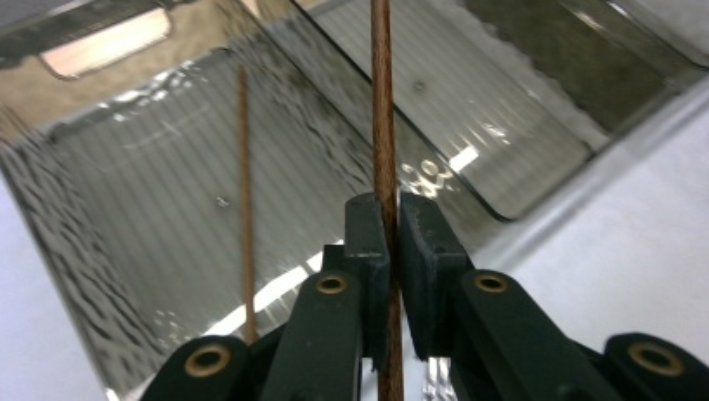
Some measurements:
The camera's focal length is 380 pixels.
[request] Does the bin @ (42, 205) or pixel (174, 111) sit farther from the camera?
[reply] I'd go with pixel (174, 111).
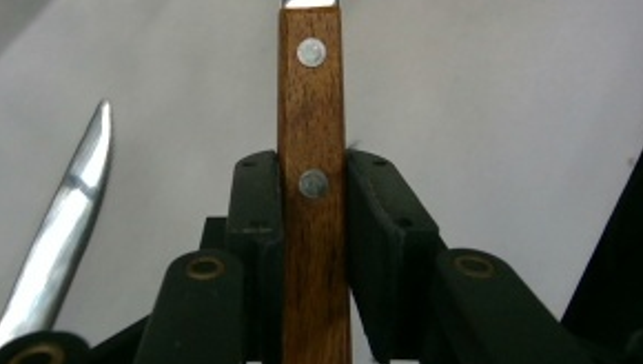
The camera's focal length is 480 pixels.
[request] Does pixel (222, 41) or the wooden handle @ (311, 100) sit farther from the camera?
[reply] I'd go with pixel (222, 41).
